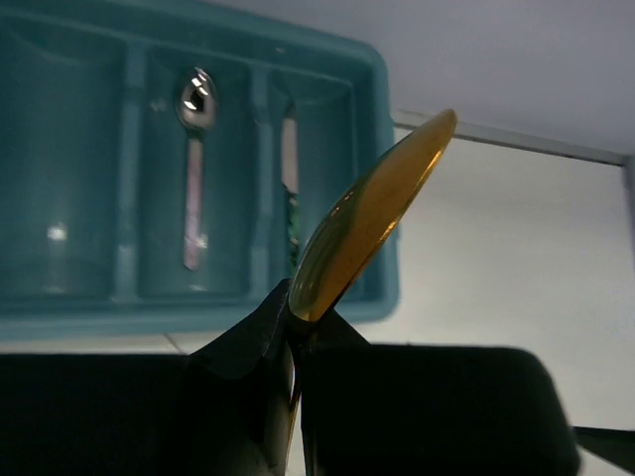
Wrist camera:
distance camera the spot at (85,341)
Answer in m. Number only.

0.366

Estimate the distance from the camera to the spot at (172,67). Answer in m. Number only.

0.400

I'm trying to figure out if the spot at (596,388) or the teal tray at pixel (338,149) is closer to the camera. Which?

teal tray at pixel (338,149)

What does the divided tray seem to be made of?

Probably plastic

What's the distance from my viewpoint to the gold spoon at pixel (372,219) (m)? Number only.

0.089

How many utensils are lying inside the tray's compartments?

Two utensils can be seen lying in the tray.

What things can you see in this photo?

A gold utensil held in a dark gripper, and a teal divided tray with a silver spoon and another slim utensil in it, on a pale surface.

